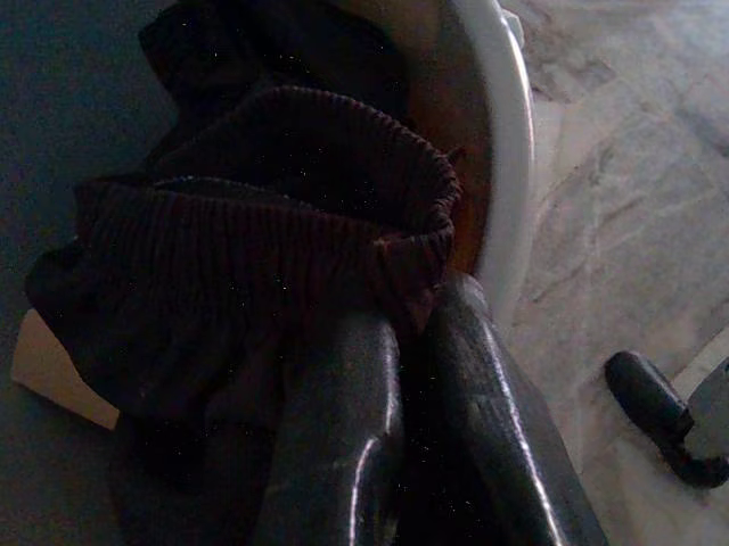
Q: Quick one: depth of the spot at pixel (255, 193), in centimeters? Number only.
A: 10.9
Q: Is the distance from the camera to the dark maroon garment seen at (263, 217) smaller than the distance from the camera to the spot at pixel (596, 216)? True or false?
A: True.
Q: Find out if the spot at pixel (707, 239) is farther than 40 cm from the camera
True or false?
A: True.
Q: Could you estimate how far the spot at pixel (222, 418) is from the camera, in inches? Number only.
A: 4.0
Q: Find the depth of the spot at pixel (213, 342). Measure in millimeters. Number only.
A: 111
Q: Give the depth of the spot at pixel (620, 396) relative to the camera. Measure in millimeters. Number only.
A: 626
